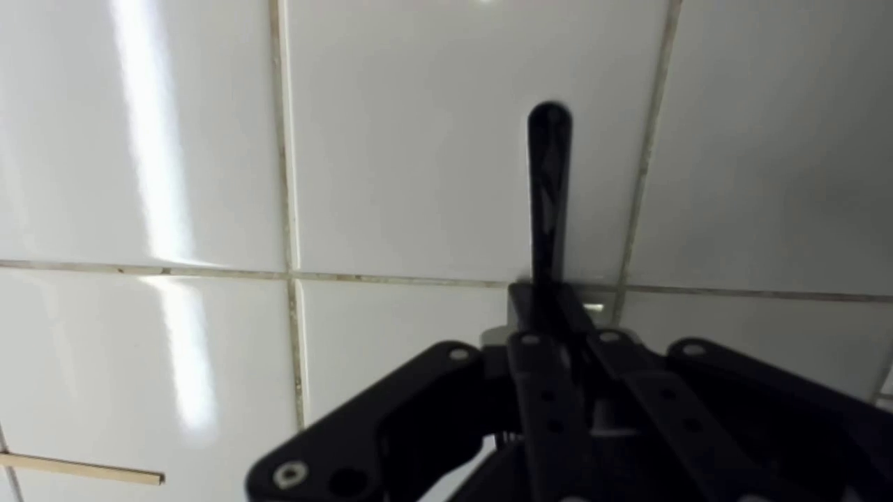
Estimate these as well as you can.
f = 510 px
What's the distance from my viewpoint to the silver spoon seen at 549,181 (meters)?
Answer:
Approximately 0.154 meters
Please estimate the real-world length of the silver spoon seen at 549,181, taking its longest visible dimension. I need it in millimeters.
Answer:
Approximately 56 millimeters
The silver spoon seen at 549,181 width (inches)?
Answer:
Approximately 0.4 inches
